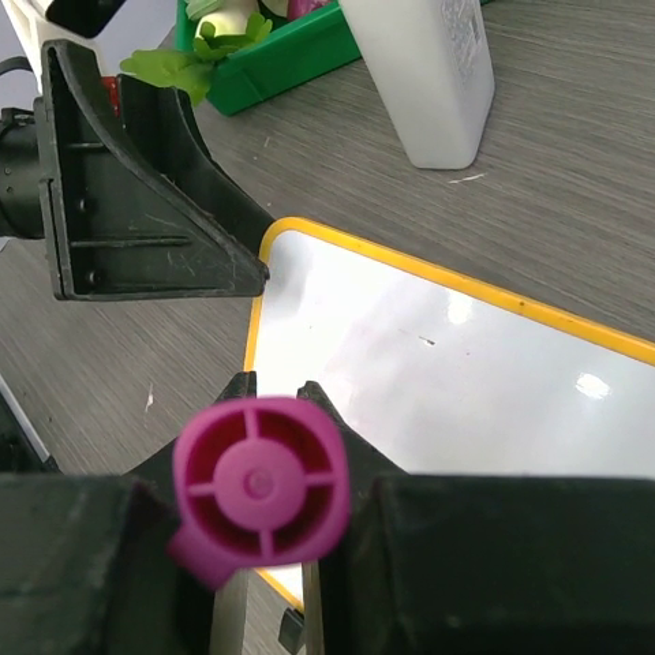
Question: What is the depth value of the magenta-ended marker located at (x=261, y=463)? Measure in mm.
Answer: 52 mm

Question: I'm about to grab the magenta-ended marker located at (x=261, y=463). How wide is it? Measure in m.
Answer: 0.016 m

